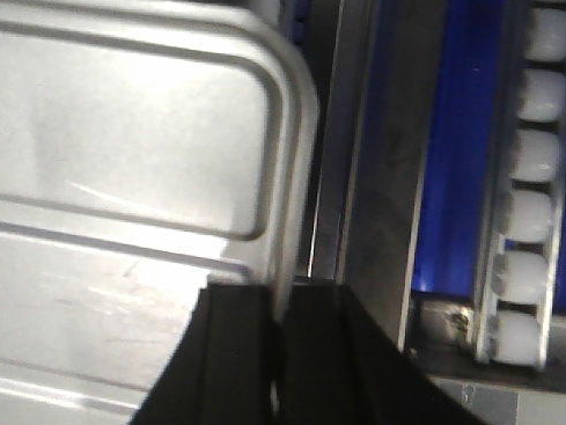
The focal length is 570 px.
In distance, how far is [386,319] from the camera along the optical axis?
305mm

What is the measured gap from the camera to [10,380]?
0.465ft

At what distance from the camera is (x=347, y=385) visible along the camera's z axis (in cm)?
8.6

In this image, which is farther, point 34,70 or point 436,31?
point 436,31

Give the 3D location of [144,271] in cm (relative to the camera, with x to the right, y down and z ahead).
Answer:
(-3.2, 1.4, 13.2)

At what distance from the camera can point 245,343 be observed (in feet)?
0.311

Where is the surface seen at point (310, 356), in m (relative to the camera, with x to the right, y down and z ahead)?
(0.004, 0.023, 0.093)

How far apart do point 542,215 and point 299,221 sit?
0.244 m

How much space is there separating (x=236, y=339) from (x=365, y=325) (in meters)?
0.022

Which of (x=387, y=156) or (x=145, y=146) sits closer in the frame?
(x=145, y=146)

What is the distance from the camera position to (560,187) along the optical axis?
1.064 feet

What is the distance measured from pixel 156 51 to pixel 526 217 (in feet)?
0.863

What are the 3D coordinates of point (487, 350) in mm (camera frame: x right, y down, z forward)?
(111, 75, 323)

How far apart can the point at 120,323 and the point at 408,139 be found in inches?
8.59

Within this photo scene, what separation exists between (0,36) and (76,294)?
61mm

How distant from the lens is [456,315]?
13.14 inches

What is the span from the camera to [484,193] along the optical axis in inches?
12.98

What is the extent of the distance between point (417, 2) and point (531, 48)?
70 millimetres

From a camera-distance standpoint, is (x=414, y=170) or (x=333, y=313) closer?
(x=333, y=313)

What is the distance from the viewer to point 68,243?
0.433 ft

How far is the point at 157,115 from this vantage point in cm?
12.4
